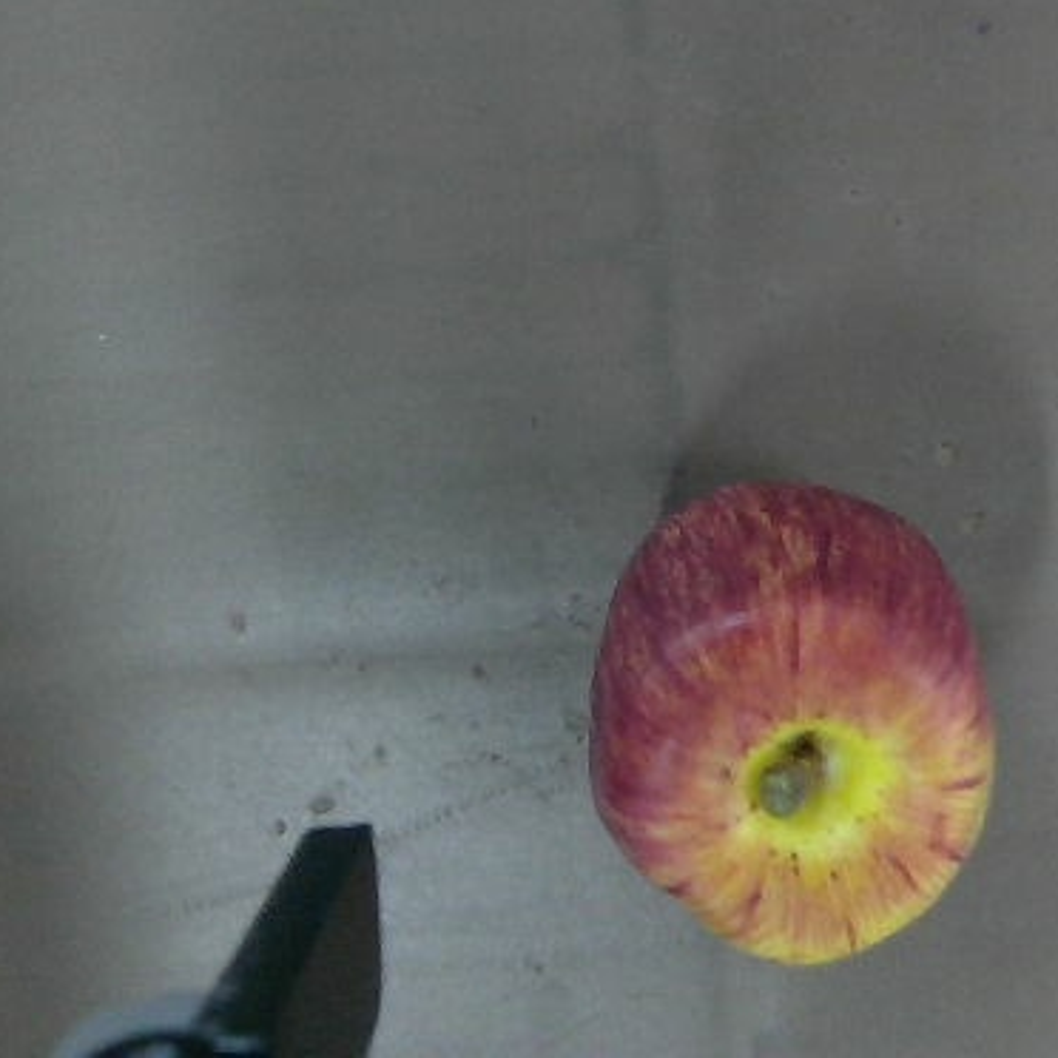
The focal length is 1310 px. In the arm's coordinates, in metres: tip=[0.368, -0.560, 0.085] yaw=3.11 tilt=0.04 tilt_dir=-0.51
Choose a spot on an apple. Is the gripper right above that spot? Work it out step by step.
Apple: at (792, 718)
Going straight down, the gripper lands at: (768, 778)
Offset right in the picture: about 0.004 m
Offset up in the picture: about 0.009 m
Picture right, in the arm's axes = (cos(yaw), sin(yaw)) = (cos(3.11), sin(3.11)) = (-1.000, 0.032)
Picture up, in the arm's axes = (-sin(yaw), cos(yaw)) = (-0.032, -1.000)
Move = offset right * picture right + offset up * picture up = 0.004 * (-1.000, 0.032) + 0.009 * (-0.032, -1.000) = (-0.004, -0.009) m
Goal = tip + move = (0.368, -0.560) + (-0.004, -0.009) = (0.364, -0.569) m
Length of the move = sqrt((-0.004)^2 + (-0.009)^2) = 0.010 m
Lined up (within 0.02 m)? 0.010 < 0.02, so yes
